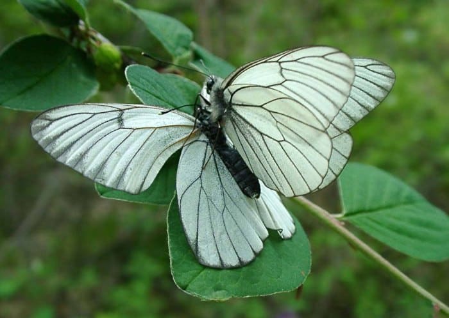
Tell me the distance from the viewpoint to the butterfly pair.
13.7 cm
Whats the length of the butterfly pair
6.5 cm
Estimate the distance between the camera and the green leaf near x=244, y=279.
12.7 cm
